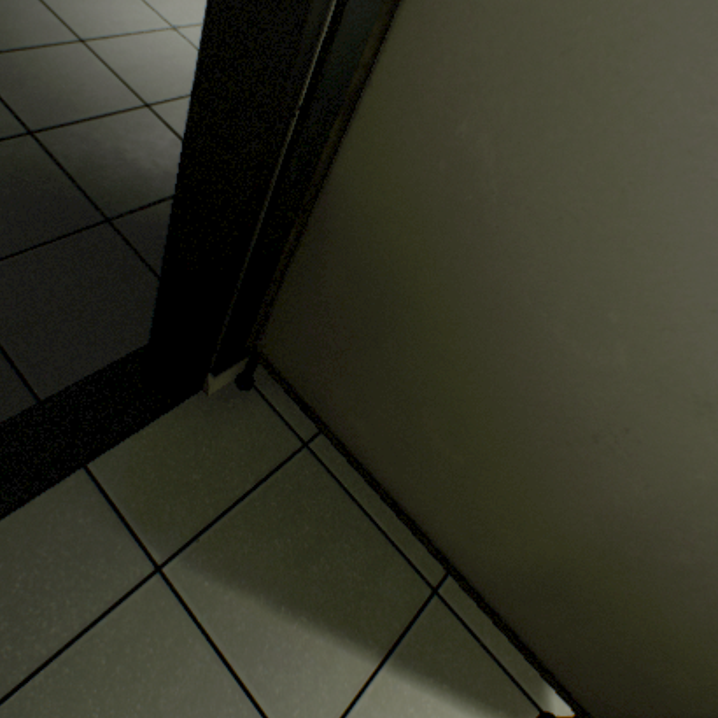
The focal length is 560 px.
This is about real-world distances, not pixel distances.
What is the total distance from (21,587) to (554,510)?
1102 millimetres

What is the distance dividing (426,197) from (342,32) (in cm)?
29

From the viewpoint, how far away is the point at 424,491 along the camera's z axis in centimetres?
133

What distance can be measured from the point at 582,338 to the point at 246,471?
3.19 feet

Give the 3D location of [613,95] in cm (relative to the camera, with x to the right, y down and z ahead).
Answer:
(31, -33, 68)

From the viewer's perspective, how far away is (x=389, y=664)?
1.44 m

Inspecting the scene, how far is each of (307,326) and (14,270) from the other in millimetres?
958

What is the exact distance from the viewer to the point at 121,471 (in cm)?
141

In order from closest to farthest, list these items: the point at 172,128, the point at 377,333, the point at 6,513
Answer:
the point at 377,333 → the point at 6,513 → the point at 172,128

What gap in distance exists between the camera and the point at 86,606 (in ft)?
4.09

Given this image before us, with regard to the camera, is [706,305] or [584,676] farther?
[584,676]

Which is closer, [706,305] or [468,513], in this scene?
[706,305]

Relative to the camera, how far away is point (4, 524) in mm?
1254

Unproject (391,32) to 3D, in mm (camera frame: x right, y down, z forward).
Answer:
(50, -503, 810)

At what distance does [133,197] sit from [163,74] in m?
0.84

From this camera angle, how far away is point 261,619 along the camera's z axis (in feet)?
4.51

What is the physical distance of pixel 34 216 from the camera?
5.54 feet

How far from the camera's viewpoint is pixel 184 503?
143cm

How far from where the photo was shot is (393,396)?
124 cm

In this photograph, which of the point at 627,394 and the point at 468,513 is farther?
the point at 468,513

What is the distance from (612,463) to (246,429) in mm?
959

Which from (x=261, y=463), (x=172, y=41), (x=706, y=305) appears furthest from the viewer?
(x=172, y=41)

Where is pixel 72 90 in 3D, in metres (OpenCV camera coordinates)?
(-1.16, -1.09, 2.06)
